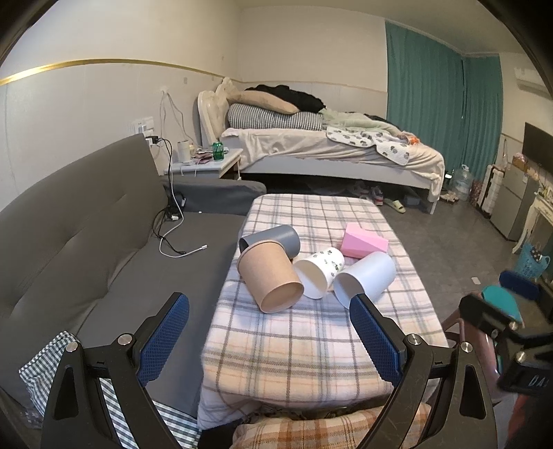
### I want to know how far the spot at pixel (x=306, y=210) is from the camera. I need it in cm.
60.5 cm.

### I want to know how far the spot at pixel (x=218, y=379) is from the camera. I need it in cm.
23.1 cm.

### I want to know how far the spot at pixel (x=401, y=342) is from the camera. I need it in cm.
6.5 cm.

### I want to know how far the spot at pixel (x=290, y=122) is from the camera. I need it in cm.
159.1 cm.

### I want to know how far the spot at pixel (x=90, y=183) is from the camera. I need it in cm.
55.0 cm.

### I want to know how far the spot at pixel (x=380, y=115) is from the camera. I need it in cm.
245.3 cm.

